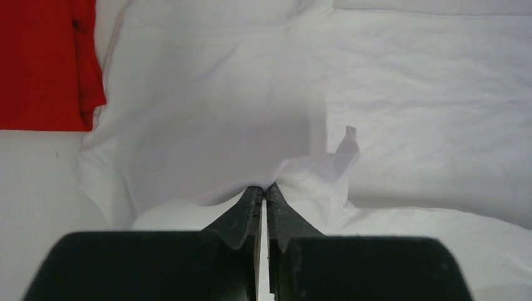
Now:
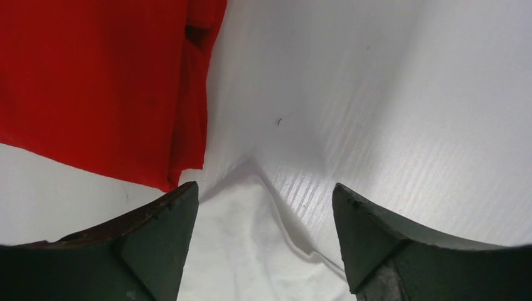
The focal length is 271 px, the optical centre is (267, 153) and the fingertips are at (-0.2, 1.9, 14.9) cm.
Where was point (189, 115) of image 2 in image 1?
[86, 72]
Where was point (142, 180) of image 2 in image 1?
[61, 127]
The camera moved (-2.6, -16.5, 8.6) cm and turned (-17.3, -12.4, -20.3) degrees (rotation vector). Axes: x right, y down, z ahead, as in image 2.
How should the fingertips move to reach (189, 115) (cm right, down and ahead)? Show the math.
Same point in image 1: (86, 72)
Lens distortion: small
With the camera's turn undone = (86, 72) rotated by (17.3, 12.4, 20.3) degrees = (192, -68)
Parallax in y = -68 - 115 = -183 px
Pixels from centre = -68 - 153 = -221 px
Depth = (focal length * move down - pixels from centre * move ahead) / parallax = (271 * (-16.5) - (-221) * 8.6) / (-183) = (-4471.5 - (-1900.6)) / (-183) = -2570.9 / (-183) = 14.0 cm
Right of the camera = (x - centre x) * depth / focal length = (189 - 267) * 14.0 / 271 = -4.0 cm
Down from the camera = (y - centre y) * depth / focal length = (115 - 153) * 14.0 / 271 = -2.0 cm
Offset = (right, down, depth) - fingertips = (-4.0, -2.0, 14.0) - (-0.2, 1.9, 14.9) = (-3.8, -3.9, -0.9) cm
If I closed now, would that point be between the fingertips? no
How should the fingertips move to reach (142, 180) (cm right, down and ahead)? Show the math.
Same point in image 1: (61, 127)
Lens distortion: small
With the camera's turn undone = (61, 127) rotated by (17.3, 12.4, 20.3) degrees = (159, -12)
Parallax in y = -12 - 180 = -192 px
Pixels from centre = -12 - 153 = -165 px
Depth = (focal length * move down - pixels from centre * move ahead) / parallax = (271 * (-16.5) - (-165) * 8.6) / (-192) = (-4471.5 - (-1419)) / (-192) = -3052.5 / (-192) = 15.9 cm
Right of the camera = (x - centre x) * depth / focal length = (142 - 267) * 15.9 / 271 = -7.3 cm
Down from the camera = (y - centre y) * depth / focal length = (180 - 153) * 15.9 / 271 = 1.6 cm
Offset = (right, down, depth) - fingertips = (-7.3, 1.6, 15.9) - (-0.2, 1.9, 14.9) = (-7.1, -0.3, 1.0) cm
If I closed now, would that point be between the fingertips? no
